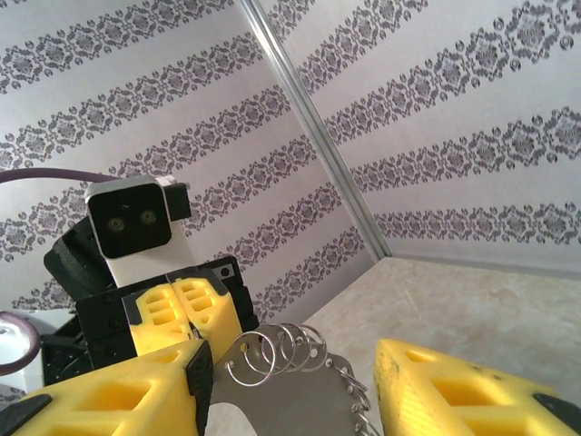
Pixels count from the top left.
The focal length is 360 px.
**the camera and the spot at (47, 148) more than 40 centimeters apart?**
yes

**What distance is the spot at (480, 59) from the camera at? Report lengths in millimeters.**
roughly 487 millimeters

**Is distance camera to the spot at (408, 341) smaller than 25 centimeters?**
no

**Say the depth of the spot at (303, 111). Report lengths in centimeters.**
roughly 87.0 centimeters

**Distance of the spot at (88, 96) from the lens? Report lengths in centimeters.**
roughly 71.0 centimeters

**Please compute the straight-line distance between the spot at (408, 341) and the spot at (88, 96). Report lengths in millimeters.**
roughly 755 millimeters

